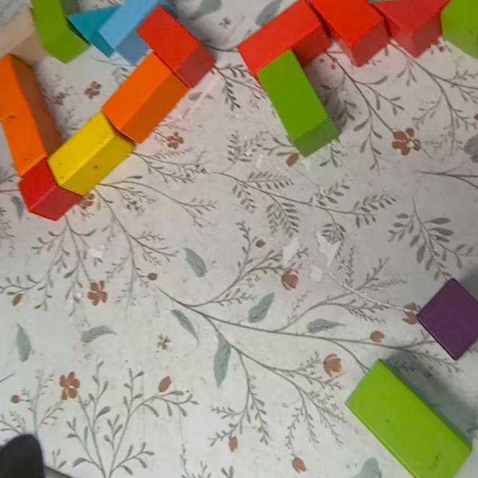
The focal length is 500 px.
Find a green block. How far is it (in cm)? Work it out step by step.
Position in the image: (407, 426)
Endpoints: (387, 449), (429, 407)
Size in pixels = sqrt((429 - 387)**2 + (449 - 407)**2) = 59 px
Real size ~ 3.0 cm
Depth = focal length * real size / size in pixels = 500 * 3.0 / 59 = 25.4 cm
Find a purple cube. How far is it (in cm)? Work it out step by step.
Position in the image: (456, 318)
Endpoints: (434, 338), (474, 298)
Size in pixels = sqrt((474 - 434)**2 + (338 - 298)**2) = 57 px
Real size ~ 2.9 cm
Depth = focal length * real size / size in pixels = 500 * 2.9 / 57 = 25.4 cm
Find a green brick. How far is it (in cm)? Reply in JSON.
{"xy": [52, 4], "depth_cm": 44.5}
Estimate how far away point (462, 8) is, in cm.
31.5
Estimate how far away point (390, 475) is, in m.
0.280
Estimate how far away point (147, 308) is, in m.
0.360
